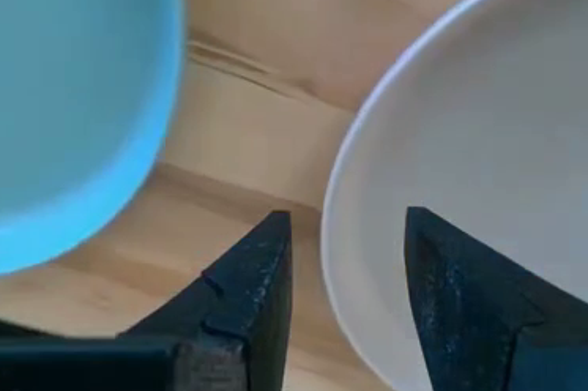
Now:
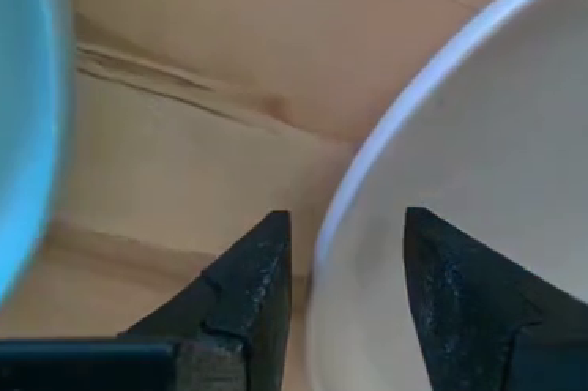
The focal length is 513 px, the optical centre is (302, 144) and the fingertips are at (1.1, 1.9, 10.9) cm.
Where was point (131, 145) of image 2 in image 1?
[214, 109]
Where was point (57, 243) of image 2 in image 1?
[161, 176]
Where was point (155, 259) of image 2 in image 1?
[223, 192]
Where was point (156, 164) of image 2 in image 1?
[230, 123]
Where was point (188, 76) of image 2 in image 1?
[254, 63]
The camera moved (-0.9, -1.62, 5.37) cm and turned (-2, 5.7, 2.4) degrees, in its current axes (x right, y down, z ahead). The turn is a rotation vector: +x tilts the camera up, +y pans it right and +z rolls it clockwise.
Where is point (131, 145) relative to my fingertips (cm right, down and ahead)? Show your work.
Same point in image 1: (214, 109)
Lens distortion: small
Without the rotation = (214, 109) rotated by (2, -5.7, -2.4) degrees = (158, 95)
Disparity in y = 95 - 145 = -50 px
Pixels from centre = 95 - 144 = -49 px
Depth = (focal length * move down - pixels from centre * move ahead) / disparity = (513 * (-1.62) - (-49) * 5.37) / (-50) = (-831.06 - (-263.13)) / (-50) = -567.93 / (-50) = 11.4 cm
Right of the camera = (x - centre x) * depth / focal length = (131 - 302) * 11.4 / 513 = -3.8 cm
Down from the camera = (y - centre y) * depth / focal length = (145 - 144) * 11.4 / 513 = 0.0 cm
Offset = (right, down, depth) - fingertips = (-3.8, 0.0, 11.4) - (1.1, 1.9, 10.9) = (-4.9, -1.9, 0.5) cm
Would the fingertips close on that exact spot? maybe
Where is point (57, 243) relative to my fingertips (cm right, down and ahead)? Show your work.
Same point in image 1: (161, 176)
Lens distortion: small
Without the rotation = (161, 176) rotated by (2, -5.7, -2.4) degrees = (106, 166)
Disparity in y = 166 - 243 = -77 px
Pixels from centre = 166 - 144 = 22 px
Depth = (focal length * move down - pixels from centre * move ahead) / disparity = (513 * (-1.62) - 22 * 5.37) / (-77) = (-831.06 - 118.14) / (-77) = -949.2 / (-77) = 12.3 cm
Right of the camera = (x - centre x) * depth / focal length = (57 - 302) * 12.3 / 513 = -5.9 cm
Down from the camera = (y - centre y) * depth / focal length = (243 - 144) * 12.3 / 513 = 2.4 cm
Offset = (right, down, depth) - fingertips = (-5.9, 2.4, 12.3) - (1.1, 1.9, 10.9) = (-7.0, 0.5, 1.4) cm
Would the fingertips close on that exact spot? no
